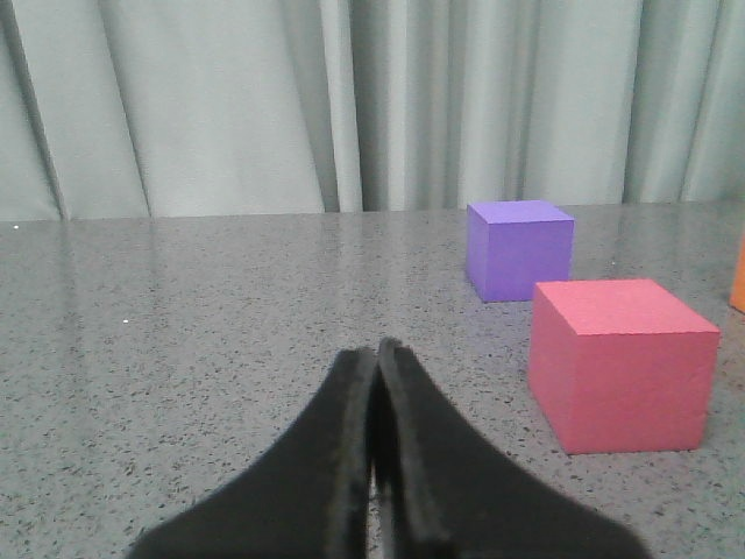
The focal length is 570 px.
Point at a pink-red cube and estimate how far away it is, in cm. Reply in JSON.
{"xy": [622, 366], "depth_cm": 24.0}
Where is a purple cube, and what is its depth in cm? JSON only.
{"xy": [518, 239], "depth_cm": 39.6}
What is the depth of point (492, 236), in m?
0.395
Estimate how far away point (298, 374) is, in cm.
32.2
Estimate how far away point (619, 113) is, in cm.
64.4
